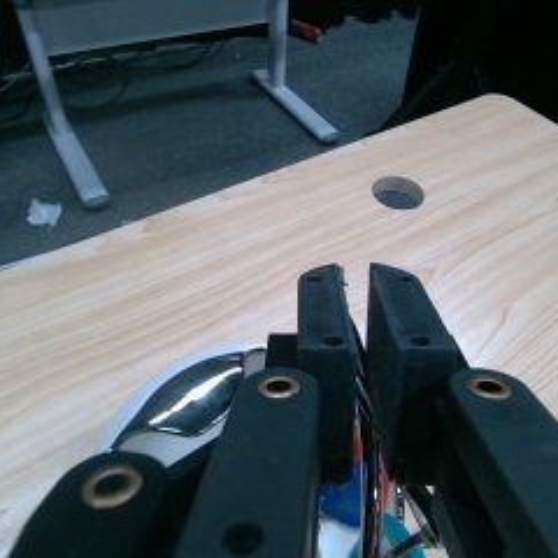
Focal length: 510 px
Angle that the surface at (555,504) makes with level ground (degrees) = 30
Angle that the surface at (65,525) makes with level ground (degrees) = 28
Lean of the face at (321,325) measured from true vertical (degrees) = 65
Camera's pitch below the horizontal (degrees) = 49
